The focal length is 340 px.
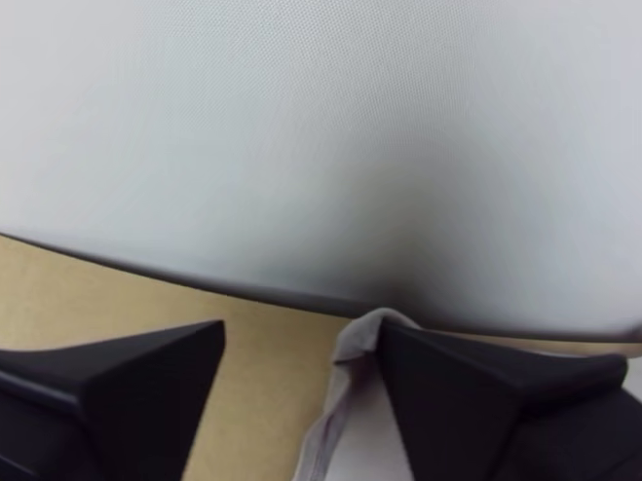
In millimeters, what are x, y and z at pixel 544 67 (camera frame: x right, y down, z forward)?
(106, -81, 117)

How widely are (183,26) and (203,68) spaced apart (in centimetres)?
2.1

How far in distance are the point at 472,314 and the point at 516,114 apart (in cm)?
17.8

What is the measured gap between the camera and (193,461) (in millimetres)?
130

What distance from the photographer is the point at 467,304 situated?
0.837 ft

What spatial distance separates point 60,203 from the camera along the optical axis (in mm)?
165

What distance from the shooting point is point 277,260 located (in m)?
0.209

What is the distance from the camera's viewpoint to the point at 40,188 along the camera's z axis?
0.509 ft

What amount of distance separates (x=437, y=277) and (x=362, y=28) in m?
0.170

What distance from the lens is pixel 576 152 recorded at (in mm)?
150

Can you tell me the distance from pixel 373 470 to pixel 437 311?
143 mm

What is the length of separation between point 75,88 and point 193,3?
7.2 centimetres

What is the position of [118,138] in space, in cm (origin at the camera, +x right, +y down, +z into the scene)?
(-10.0, -5.1, 14.0)

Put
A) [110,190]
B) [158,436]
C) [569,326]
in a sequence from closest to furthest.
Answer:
1. [158,436]
2. [110,190]
3. [569,326]

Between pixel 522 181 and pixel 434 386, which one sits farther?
pixel 522 181

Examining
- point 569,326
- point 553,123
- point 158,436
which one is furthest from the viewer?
point 569,326

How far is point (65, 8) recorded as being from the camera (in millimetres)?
86

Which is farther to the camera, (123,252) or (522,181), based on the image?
(123,252)

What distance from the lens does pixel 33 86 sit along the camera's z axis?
4.28 inches

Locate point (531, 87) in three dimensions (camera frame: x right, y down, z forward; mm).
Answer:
(101, -73, 125)

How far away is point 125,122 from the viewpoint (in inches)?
5.26
